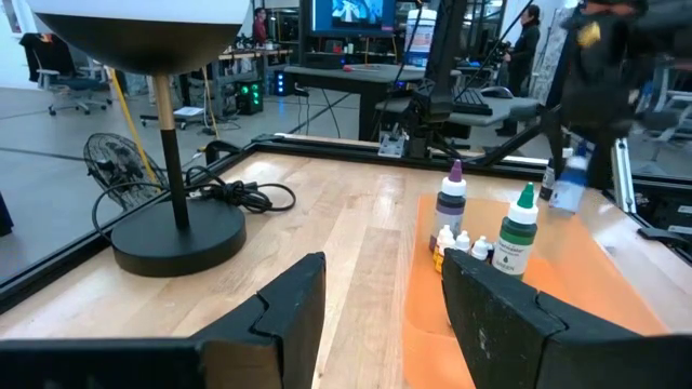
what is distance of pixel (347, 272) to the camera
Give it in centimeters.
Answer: It's about 40.5 cm away.
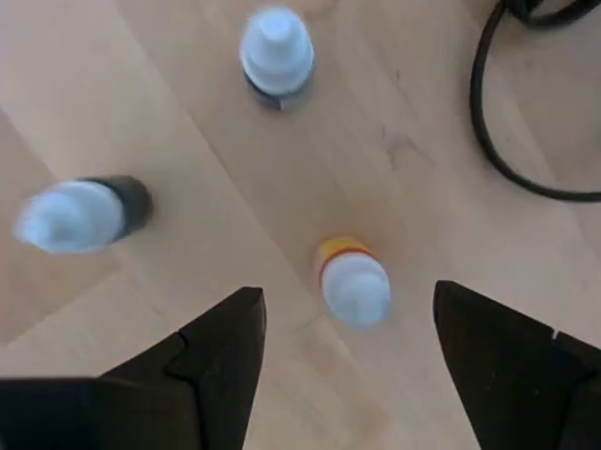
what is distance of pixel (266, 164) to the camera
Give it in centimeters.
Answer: It's about 12.9 cm away.
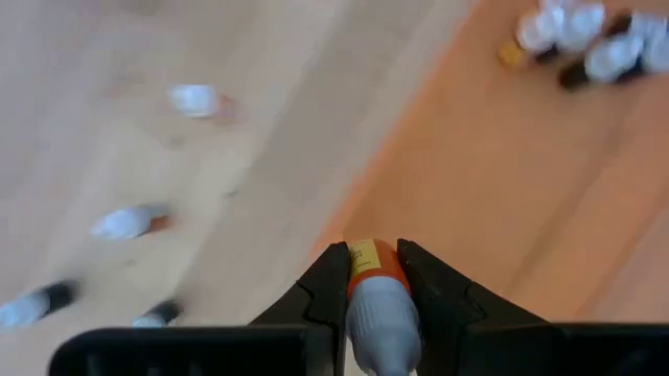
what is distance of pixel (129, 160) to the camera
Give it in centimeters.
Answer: It's about 23.0 cm away.
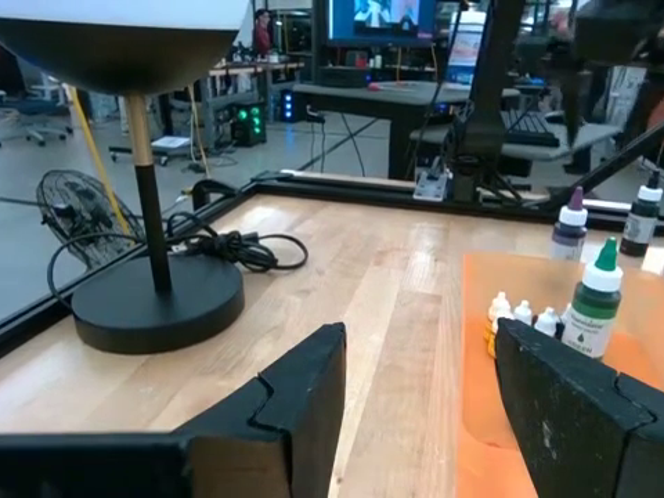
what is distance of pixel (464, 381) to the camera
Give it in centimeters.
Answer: It's about 35.0 cm away.
